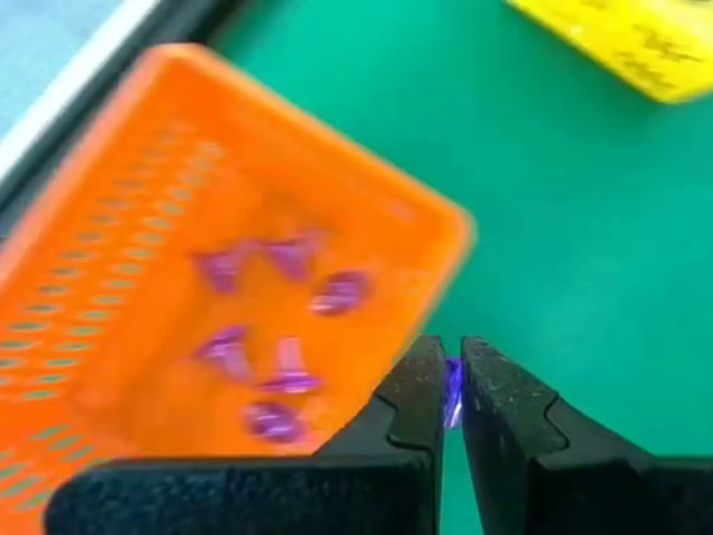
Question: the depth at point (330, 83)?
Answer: It's roughly 21.1 centimetres from the lens.

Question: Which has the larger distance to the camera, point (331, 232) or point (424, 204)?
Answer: The more distant is point (331, 232).

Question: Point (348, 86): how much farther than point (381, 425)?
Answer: Point (348, 86) is 14.6 centimetres farther back.

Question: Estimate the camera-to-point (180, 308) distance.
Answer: 20.0 centimetres.

